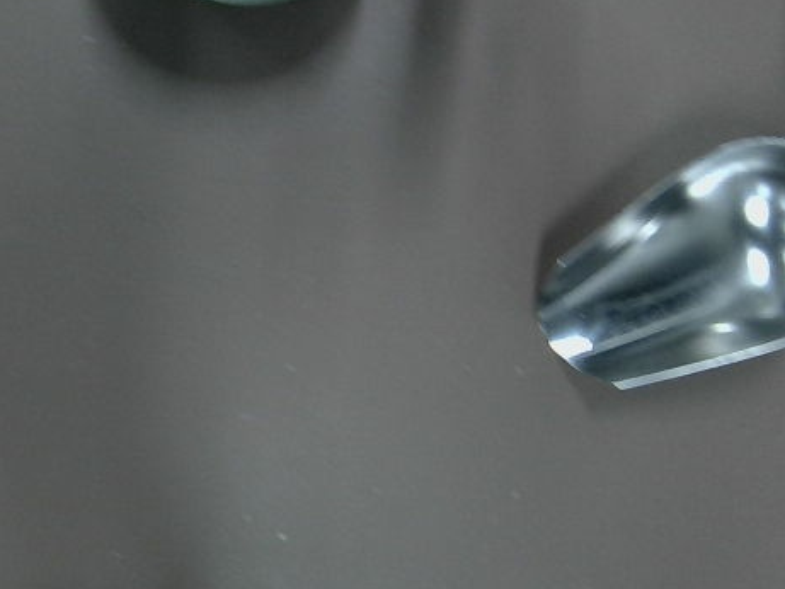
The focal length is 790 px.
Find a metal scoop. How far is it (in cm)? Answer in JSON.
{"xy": [714, 273], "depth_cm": 37.9}
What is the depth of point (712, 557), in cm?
40.6
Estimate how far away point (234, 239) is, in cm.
38.9
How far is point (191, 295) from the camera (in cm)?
38.7
